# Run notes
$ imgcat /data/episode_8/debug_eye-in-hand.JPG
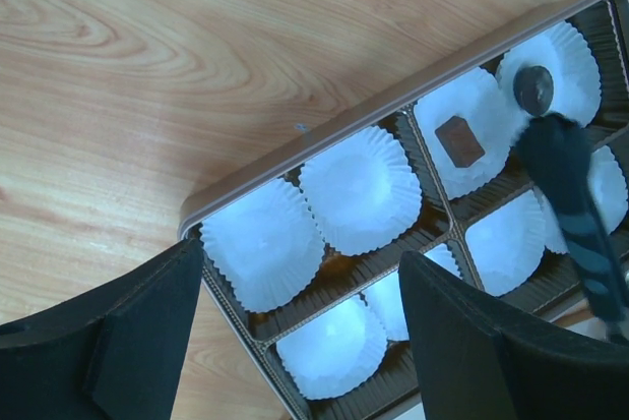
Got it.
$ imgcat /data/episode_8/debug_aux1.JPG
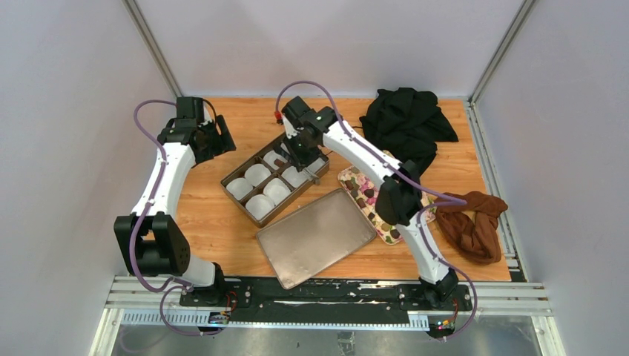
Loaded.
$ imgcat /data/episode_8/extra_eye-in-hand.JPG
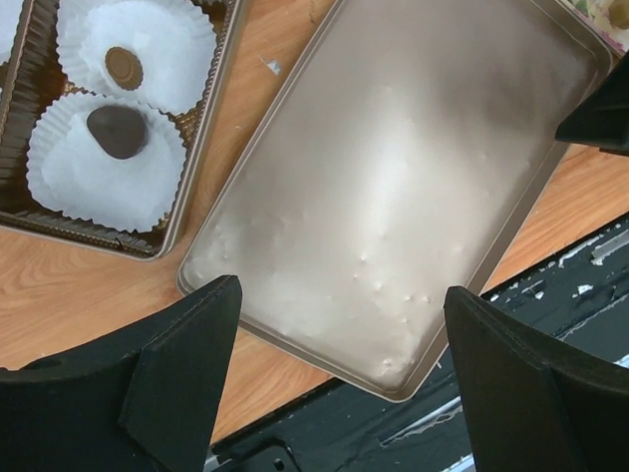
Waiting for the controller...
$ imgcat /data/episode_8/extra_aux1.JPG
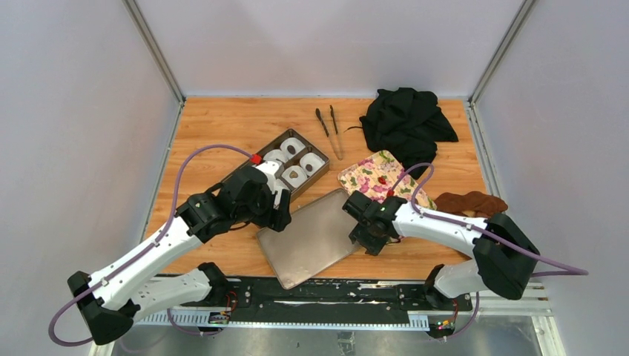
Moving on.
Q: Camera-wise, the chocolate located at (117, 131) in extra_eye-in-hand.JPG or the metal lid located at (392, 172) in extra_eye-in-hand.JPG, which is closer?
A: the chocolate
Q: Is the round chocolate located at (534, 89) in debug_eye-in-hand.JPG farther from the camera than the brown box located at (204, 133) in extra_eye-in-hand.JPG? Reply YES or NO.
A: YES
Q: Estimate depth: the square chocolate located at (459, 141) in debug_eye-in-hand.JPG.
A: 31.8 cm
